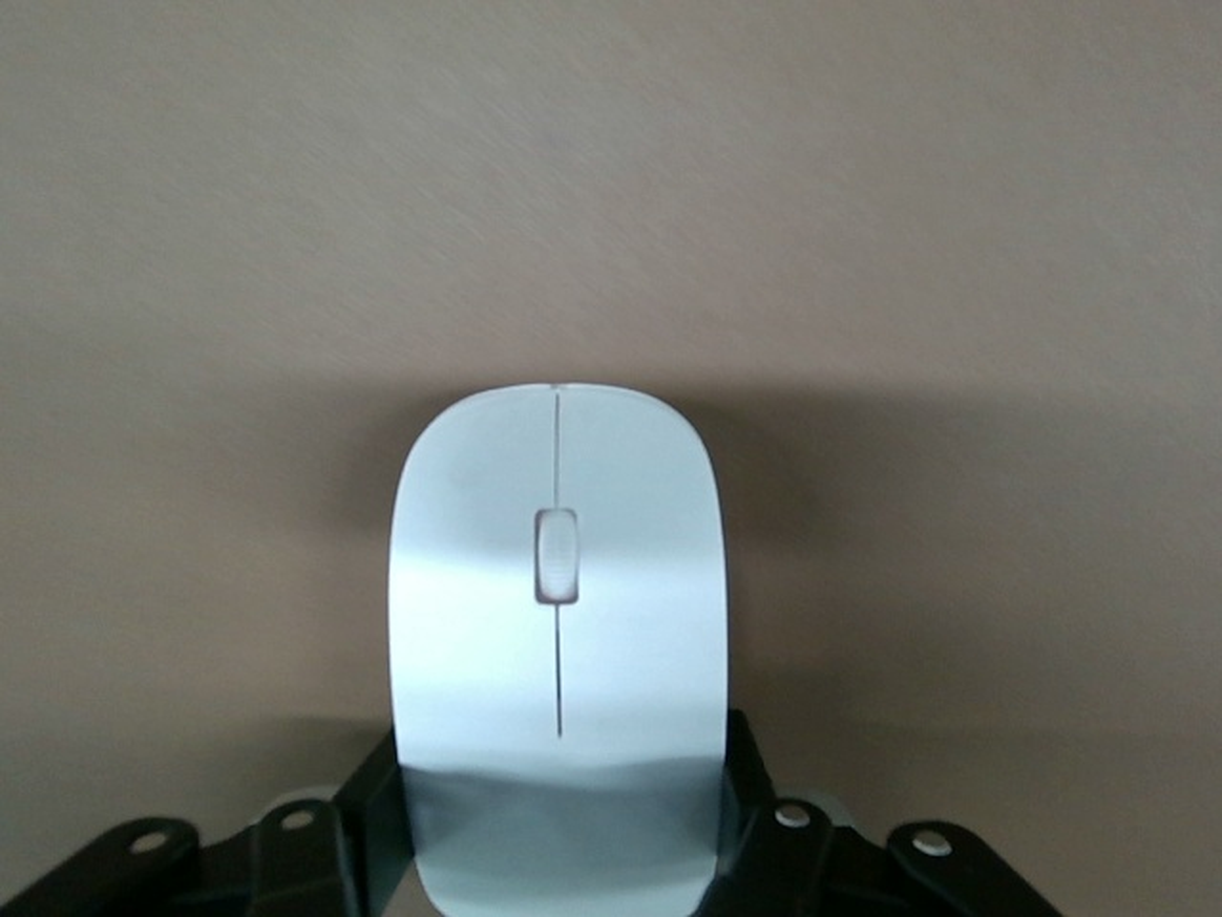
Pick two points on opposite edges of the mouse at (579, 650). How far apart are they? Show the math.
Physical size ≈ 5.7 cm
Edges: (390, 650), (726, 650)
Size in pixels = 726 - 390 = 336 px
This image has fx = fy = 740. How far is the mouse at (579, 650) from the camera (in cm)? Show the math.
Distance = focal length * physical size / size in pixels = 740 * 5.7 / 336 = 12.6 cm
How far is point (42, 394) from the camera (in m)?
0.136
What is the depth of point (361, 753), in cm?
15.1
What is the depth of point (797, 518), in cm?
14.2
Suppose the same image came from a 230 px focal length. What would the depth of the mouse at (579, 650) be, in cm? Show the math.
Distance = focal length * physical size / size in pixels = 230 * 5.7 / 336 = 3.9 cm
